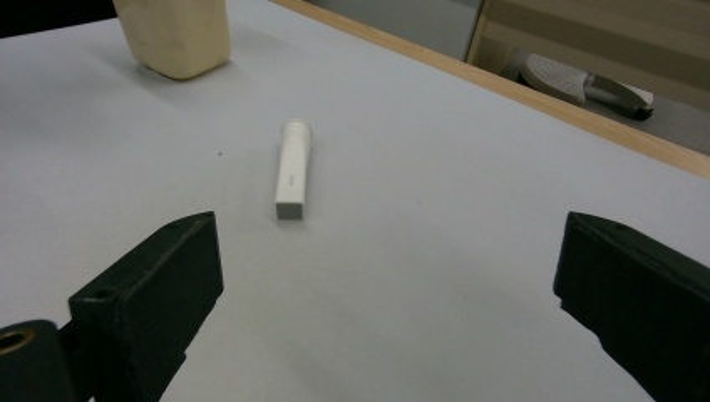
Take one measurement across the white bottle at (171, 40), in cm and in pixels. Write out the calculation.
Physical size ≈ 9.4 cm
Endpoints: (128, 40), (228, 40)
Size in the image = 228 - 128 = 100 px
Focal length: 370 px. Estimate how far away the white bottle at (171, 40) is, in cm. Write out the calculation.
Distance = focal length × physical size / size in the image = 370 × 9.4 / 100 = 34.8 cm
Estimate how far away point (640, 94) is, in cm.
157.4
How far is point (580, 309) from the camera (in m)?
0.084
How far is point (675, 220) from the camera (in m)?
0.285
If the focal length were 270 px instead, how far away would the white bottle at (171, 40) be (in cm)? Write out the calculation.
Distance = focal length × physical size / size in the image = 270 × 9.4 / 100 = 25.4 cm
